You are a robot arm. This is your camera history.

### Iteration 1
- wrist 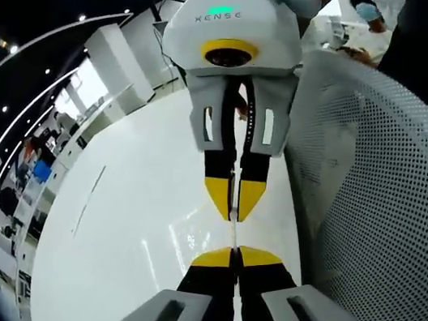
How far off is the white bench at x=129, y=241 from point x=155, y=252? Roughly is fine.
Looks like 8 centimetres.
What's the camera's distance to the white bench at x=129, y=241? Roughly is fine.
Approximately 27 centimetres.

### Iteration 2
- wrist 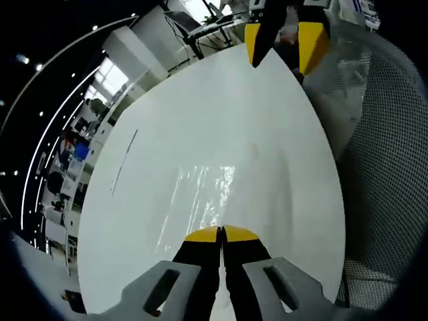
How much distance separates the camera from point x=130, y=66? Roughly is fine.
Estimated at 299 centimetres.
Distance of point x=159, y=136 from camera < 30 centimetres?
no
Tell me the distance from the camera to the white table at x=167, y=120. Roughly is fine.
41 centimetres, roughly.
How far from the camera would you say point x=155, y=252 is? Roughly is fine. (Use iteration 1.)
About 24 centimetres.

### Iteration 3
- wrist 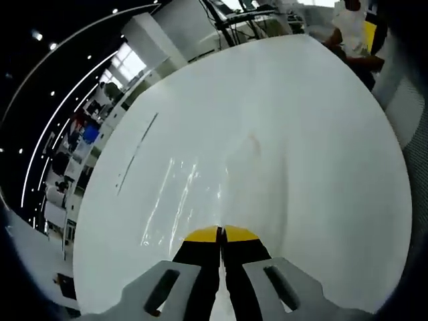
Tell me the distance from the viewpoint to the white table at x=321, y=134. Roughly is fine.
15 centimetres or so.
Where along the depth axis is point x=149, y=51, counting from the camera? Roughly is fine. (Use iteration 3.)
Maybe 292 centimetres.
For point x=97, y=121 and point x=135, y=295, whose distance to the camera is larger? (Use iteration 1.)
Point x=97, y=121 is further.
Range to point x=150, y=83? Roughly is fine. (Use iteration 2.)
I'd say 342 centimetres.
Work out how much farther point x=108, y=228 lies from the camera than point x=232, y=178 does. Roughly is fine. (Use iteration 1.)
The gap is 17 centimetres.
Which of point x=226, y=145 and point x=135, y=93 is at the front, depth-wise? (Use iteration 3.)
Going with point x=226, y=145.
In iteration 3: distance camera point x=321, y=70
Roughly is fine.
20 centimetres.
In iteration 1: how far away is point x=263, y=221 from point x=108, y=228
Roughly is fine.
Best guess: 33 centimetres.
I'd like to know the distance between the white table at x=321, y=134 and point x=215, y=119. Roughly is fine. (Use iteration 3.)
Estimated: 19 centimetres.
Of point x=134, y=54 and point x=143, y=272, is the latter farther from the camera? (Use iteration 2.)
no
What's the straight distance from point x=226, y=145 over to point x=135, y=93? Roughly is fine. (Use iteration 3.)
Around 337 centimetres, point to point.
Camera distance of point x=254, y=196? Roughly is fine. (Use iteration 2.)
Somewhere near 18 centimetres.
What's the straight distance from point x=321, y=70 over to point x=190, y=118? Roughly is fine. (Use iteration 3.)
approx 33 centimetres
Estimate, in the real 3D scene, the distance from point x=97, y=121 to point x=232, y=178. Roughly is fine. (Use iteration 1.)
About 344 centimetres apart.
